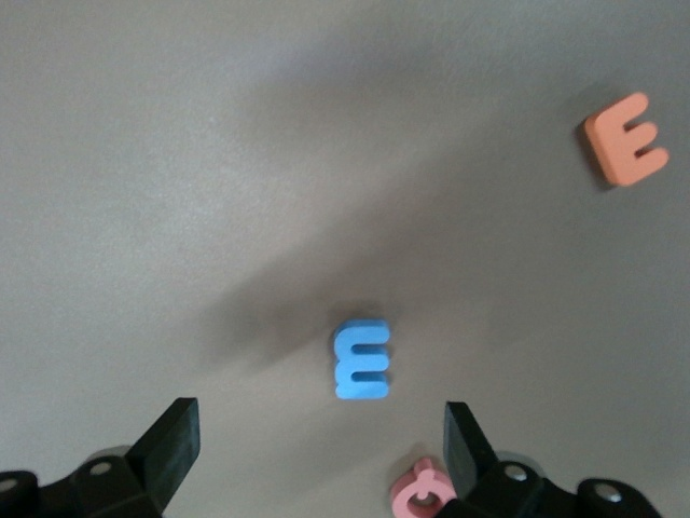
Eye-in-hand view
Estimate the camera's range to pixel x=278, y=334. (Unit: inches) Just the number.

7.5

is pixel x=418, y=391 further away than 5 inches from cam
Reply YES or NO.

YES

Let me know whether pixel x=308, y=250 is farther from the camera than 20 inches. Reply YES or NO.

NO

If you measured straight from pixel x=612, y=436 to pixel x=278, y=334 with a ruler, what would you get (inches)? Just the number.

6.9

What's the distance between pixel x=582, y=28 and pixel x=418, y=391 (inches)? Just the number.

6.5

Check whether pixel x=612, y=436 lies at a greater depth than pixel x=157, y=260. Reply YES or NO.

YES

